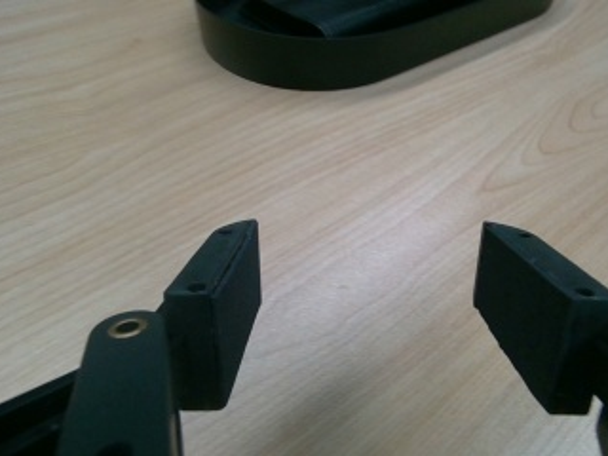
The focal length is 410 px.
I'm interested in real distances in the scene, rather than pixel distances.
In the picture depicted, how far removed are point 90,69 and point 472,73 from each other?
228mm

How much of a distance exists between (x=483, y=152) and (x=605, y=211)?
0.060 meters

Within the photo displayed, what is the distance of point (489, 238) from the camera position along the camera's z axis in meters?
0.091

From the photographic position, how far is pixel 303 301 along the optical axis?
0.151 metres

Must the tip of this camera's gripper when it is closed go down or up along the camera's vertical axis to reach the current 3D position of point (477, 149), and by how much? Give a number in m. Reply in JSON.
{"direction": "up", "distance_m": 0.047}

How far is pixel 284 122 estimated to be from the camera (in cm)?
21.7

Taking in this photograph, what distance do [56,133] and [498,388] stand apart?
0.742ft

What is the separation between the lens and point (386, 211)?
17.8 centimetres

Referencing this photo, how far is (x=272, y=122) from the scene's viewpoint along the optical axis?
0.217m

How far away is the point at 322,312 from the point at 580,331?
0.302 feet

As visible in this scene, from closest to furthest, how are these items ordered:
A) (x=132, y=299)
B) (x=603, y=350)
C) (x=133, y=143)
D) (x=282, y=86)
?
(x=603, y=350) < (x=132, y=299) < (x=133, y=143) < (x=282, y=86)

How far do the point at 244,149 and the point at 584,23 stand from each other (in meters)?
0.274

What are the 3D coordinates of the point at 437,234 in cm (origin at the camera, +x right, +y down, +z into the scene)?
(5.6, 0.3, 16.9)

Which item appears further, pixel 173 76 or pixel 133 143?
pixel 173 76

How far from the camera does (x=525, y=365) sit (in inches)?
3.08

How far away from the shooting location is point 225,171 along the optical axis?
0.637 feet

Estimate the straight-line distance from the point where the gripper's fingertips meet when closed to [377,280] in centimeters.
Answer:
4.7

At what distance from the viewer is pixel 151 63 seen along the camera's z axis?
0.253 metres

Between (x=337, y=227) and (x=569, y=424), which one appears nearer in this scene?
(x=569, y=424)

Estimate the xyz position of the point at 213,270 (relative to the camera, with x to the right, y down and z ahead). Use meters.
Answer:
(-0.017, 0.008, 0.078)

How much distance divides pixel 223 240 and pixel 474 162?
15.0 centimetres

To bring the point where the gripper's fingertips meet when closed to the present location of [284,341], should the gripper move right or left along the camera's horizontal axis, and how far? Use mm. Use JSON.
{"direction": "left", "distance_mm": 23}

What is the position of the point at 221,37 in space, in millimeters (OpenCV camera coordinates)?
(-46, -107, 233)

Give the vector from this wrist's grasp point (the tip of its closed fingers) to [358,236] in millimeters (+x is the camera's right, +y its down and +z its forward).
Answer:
(6, -4, 57)

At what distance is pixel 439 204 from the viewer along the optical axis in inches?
7.07

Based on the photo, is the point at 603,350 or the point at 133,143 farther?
the point at 133,143

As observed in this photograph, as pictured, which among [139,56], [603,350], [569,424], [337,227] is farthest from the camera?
[139,56]
